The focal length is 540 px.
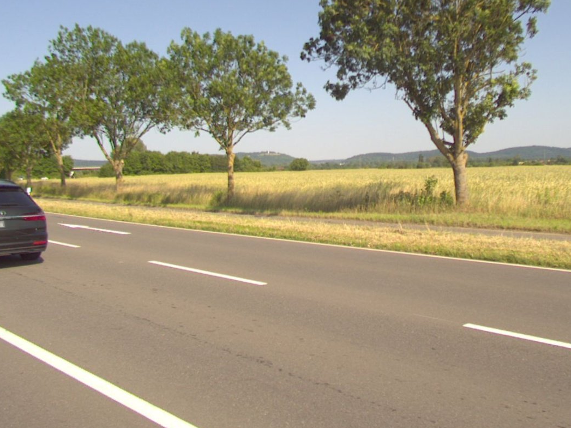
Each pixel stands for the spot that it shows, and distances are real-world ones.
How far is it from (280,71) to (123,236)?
52.8 feet

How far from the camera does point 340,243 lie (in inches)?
481

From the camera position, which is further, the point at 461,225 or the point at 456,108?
the point at 456,108

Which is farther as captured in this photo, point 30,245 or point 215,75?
point 215,75

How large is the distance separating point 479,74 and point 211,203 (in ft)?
55.1

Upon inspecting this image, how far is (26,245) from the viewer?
863cm

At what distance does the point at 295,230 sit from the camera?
49.1 ft

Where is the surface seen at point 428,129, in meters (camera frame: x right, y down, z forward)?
(5.18, -2.96, 19.28)

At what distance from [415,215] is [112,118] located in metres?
26.9

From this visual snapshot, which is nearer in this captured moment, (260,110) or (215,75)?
(215,75)

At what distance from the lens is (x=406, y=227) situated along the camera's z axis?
57.6 ft

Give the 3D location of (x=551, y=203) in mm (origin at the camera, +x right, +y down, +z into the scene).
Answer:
(9432, -358, 18804)

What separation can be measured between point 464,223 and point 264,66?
590 inches

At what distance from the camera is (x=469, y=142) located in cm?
1869

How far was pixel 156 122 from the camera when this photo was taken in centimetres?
4159

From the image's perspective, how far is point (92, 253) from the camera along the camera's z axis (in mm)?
10977

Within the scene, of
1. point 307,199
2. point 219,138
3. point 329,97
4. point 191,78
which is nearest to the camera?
point 329,97

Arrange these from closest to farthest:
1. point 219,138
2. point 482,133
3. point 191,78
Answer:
1. point 482,133
2. point 191,78
3. point 219,138

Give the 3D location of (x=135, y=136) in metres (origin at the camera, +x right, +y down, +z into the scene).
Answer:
(-11.21, -5.74, 41.22)

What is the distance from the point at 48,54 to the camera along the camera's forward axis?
38913mm

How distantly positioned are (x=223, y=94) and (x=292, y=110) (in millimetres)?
4881

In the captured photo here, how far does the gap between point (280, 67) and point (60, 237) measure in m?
20.4

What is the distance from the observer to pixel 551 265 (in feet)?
28.5
